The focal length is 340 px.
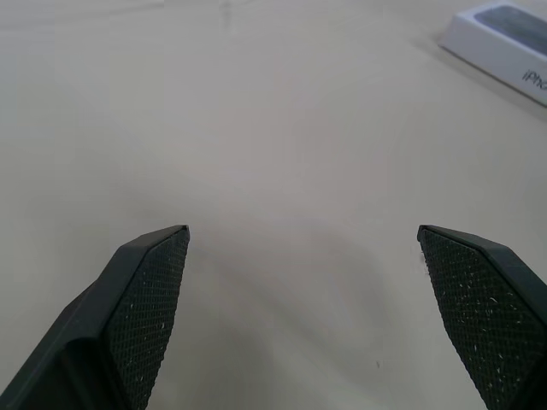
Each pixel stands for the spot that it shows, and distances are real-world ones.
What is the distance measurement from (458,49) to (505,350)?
0.302 m

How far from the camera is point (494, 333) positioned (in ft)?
0.221

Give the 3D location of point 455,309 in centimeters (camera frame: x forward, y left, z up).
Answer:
(8.2, -4.5, -2.5)

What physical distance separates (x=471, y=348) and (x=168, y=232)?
79mm

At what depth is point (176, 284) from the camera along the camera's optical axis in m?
0.091

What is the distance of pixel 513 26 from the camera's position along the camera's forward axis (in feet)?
0.909

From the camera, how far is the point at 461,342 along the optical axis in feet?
0.261

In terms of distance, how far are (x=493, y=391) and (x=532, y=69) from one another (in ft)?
0.913

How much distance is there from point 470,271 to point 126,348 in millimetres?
75

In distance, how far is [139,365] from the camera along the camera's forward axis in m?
0.066

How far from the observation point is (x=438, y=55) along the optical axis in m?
0.298

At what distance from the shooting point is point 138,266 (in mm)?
69

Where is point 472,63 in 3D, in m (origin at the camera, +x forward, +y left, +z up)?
(0.297, -0.177, 0.128)

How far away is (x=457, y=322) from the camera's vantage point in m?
0.081

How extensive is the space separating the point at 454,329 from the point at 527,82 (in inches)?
10.34

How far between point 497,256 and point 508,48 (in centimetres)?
27.0

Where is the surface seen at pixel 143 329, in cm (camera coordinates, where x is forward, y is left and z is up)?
(6.8, 2.7, -2.5)

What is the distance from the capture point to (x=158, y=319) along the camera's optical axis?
0.249 feet
